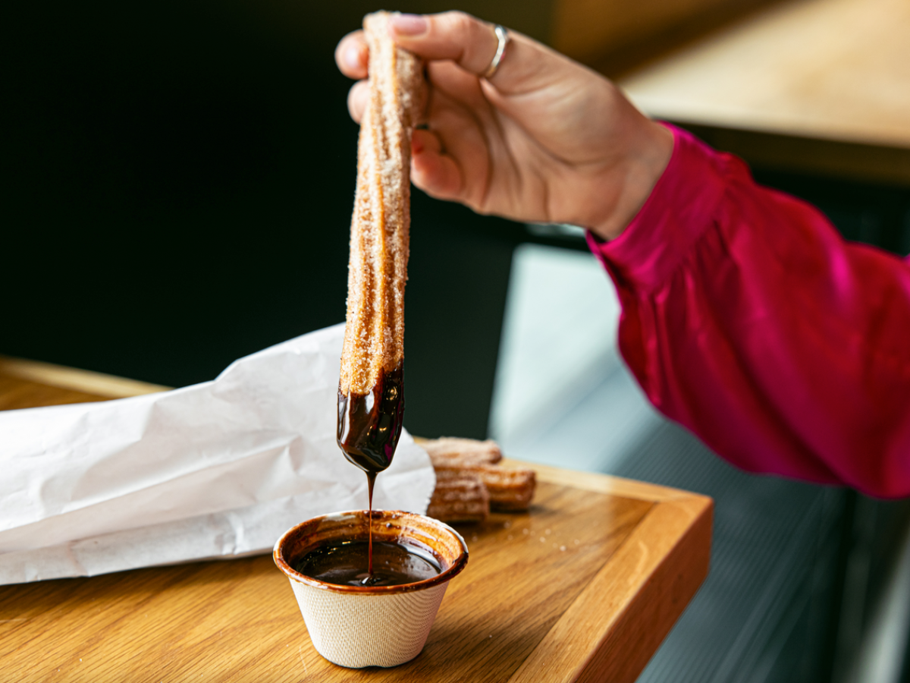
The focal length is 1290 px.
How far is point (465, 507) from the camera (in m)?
0.571
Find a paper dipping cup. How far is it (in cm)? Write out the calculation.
Location: (371, 606)
Edge pixels: (300, 610), (465, 559)
Apparent size = sqrt((465 - 300)^2 + (610 - 559)^2) = 173 px
Physical size ≈ 6.2 cm
Distance = focal length * physical size / apparent size = 1290 * 6.2 / 173 = 46.2 cm
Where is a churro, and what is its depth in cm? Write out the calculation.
Location: (378, 256)
Edge pixels: (370, 489), (385, 12)
Apparent size = sqrt((385 - 370)^2 + (489 - 12)^2) = 477 px
Physical size ≈ 19.0 cm
Distance = focal length * physical size / apparent size = 1290 * 19.0 / 477 = 51.4 cm
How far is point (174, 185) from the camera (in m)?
0.718
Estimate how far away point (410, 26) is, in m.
0.621
